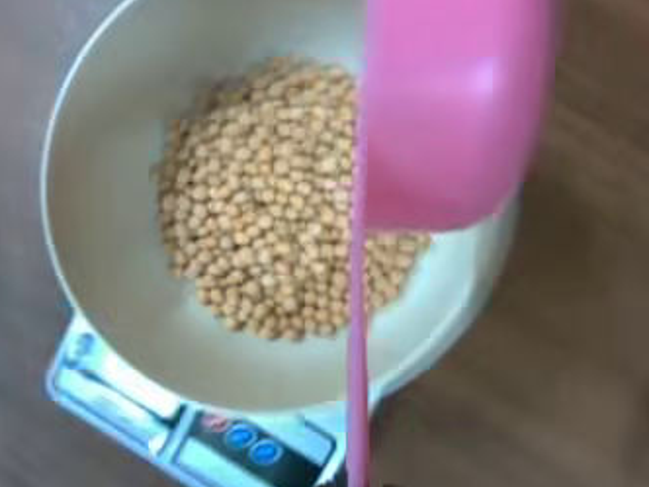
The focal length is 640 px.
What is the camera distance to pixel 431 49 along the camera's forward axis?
11.8cm

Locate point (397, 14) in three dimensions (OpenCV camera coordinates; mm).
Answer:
(14, -42, 119)

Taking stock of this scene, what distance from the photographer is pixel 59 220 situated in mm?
241

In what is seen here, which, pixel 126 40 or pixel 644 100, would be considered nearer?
pixel 126 40

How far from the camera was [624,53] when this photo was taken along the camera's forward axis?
1.007ft

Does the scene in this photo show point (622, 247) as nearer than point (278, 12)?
No

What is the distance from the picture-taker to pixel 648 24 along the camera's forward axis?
0.31 metres

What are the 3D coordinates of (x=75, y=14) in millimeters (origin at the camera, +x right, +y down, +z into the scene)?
(-135, -124, 360)

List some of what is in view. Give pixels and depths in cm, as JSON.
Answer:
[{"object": "pink scoop", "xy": [456, 69], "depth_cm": 11.8}, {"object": "scale", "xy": [202, 429], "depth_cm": 30.9}]

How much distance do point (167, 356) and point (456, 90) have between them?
0.552 ft

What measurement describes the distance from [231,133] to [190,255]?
5.5 cm

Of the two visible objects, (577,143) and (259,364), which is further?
(577,143)

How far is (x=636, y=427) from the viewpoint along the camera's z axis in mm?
290

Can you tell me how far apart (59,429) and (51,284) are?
0.255 ft

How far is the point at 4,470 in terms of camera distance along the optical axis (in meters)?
0.34

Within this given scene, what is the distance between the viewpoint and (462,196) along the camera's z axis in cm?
13.0

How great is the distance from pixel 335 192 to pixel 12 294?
20.0 cm

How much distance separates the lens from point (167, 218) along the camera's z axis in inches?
11.22
